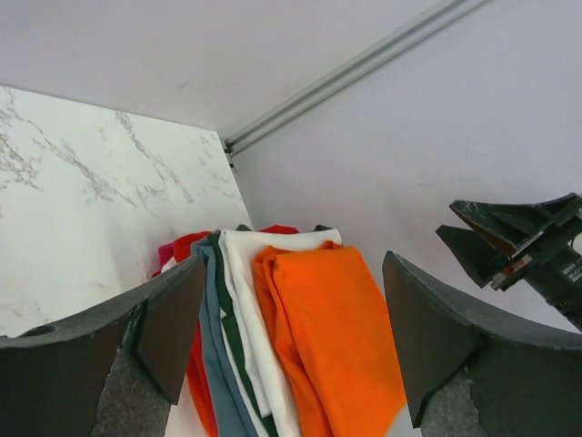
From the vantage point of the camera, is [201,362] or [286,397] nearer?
[286,397]

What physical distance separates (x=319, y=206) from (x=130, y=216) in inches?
12.93

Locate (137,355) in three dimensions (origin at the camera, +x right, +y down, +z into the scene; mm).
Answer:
(-39, 33, 87)

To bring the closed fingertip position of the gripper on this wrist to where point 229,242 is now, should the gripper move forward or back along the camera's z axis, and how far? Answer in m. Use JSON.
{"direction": "forward", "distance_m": 0.182}

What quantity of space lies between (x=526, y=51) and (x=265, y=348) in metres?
0.513

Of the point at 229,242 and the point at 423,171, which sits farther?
the point at 423,171

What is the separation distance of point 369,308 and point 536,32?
1.416 feet

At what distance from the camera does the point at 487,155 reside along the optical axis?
0.514 metres

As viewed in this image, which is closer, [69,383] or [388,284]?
[69,383]

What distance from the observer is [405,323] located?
0.393 ft

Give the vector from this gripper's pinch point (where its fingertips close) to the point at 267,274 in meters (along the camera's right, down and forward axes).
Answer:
(-0.024, 0.031, 0.176)

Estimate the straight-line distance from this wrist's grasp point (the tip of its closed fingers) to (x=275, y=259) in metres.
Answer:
0.177

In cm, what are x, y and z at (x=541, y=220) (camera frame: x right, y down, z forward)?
(24.8, 0.1, 35.7)

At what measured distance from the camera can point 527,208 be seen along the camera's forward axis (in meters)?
0.363

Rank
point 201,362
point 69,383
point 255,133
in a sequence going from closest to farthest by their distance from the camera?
point 69,383, point 201,362, point 255,133

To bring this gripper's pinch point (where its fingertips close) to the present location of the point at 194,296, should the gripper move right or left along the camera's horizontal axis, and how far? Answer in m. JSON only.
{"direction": "left", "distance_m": 0.036}

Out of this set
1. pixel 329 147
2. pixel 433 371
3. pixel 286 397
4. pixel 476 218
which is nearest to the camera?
pixel 433 371

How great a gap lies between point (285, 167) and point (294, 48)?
9.09 inches

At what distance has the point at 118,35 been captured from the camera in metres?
0.338

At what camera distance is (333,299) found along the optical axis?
1.233 feet

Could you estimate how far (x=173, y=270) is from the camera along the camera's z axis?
12.2 centimetres

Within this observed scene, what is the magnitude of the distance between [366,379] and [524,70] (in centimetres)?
45.7

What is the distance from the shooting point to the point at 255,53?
450 mm

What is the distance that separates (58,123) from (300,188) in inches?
15.07

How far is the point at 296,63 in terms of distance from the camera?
510 mm

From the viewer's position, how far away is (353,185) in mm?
608

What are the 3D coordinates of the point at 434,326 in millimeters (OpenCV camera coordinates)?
(37, 29, 95)
